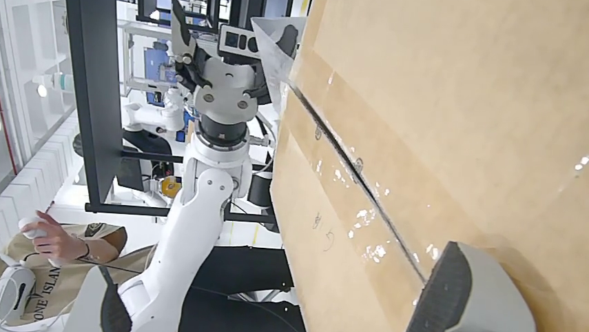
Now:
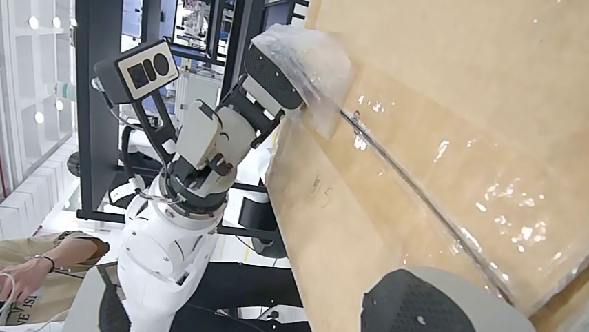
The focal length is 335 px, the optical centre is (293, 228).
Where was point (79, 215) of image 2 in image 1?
[87, 206]
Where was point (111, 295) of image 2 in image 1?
on the gripper
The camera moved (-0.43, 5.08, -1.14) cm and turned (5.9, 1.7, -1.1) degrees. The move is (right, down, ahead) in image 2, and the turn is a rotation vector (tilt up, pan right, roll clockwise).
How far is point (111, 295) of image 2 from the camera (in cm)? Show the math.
In image 1: it moves with the camera, so can't triangulate
Depth by eye ≈ 10.2 cm
